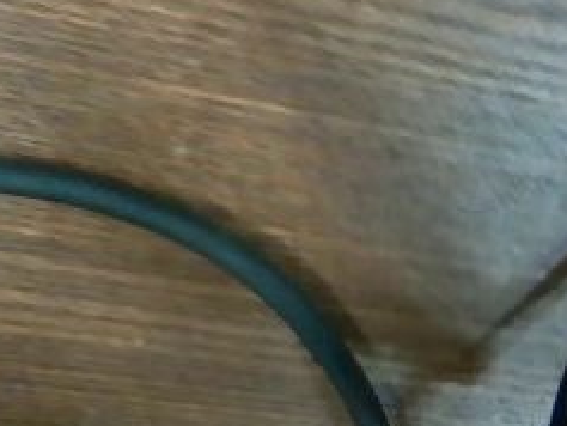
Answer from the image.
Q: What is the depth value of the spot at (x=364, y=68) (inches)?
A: Around 3.6 inches
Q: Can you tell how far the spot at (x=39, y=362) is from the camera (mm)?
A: Around 95 millimetres
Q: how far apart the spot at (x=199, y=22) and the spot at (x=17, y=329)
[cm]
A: Around 4.3 centimetres
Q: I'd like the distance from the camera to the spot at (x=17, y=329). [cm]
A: Around 9.3 centimetres
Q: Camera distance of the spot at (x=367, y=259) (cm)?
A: Around 10.1 centimetres
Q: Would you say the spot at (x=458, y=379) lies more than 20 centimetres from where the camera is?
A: No
